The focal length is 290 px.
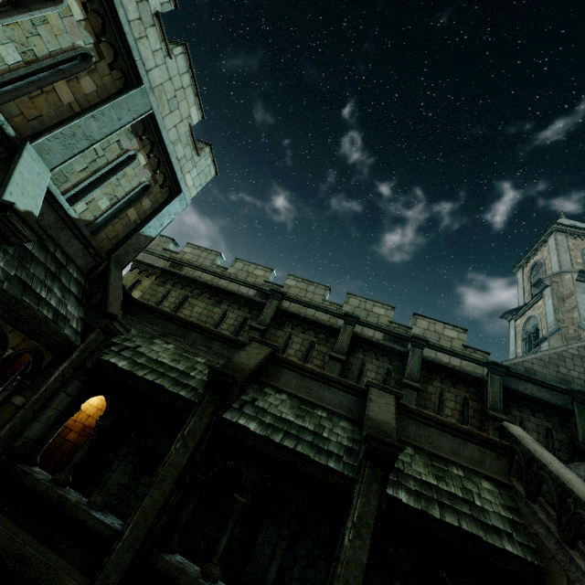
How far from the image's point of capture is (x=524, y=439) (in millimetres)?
6438

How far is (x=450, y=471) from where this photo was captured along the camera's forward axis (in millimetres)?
6484

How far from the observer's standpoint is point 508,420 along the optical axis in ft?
31.9

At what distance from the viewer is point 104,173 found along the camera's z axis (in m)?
7.86

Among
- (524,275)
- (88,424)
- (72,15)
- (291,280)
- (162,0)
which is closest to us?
(72,15)

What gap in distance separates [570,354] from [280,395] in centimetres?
1233

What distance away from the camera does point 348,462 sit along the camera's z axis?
6.00 metres

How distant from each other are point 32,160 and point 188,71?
5.56m

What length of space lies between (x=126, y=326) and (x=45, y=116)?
481cm

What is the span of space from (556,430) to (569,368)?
2807 mm

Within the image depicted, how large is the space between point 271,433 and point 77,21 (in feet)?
31.4

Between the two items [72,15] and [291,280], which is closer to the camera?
[72,15]

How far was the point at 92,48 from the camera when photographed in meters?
6.52

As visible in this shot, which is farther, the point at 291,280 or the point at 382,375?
the point at 291,280

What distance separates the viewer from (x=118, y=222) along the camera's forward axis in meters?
8.46

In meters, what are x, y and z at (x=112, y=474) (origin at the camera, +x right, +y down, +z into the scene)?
(-3.64, 3.70, 5.93)

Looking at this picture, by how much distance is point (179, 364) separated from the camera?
763cm

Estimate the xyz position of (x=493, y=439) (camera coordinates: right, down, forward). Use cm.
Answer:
(483, 353, 704)

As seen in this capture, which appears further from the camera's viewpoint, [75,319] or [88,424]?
[88,424]

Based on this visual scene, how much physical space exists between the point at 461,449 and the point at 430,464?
3.80 ft

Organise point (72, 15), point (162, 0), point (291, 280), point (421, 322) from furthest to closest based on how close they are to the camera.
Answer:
point (291, 280)
point (421, 322)
point (162, 0)
point (72, 15)

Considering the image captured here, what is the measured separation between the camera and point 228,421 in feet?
20.8

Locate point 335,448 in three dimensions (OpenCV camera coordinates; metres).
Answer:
(0.91, 3.35, 6.28)
